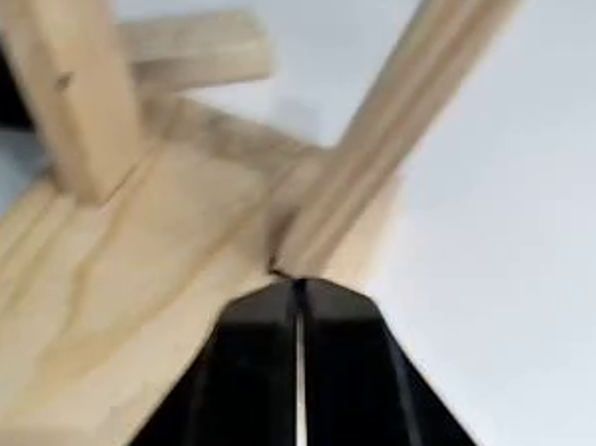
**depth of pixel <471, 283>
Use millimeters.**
258 mm

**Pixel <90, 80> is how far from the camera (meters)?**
0.217 m

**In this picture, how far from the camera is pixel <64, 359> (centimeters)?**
20.5 cm

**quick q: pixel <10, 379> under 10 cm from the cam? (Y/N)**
N

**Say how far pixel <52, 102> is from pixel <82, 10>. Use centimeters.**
3.2 cm

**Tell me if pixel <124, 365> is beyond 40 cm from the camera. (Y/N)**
N

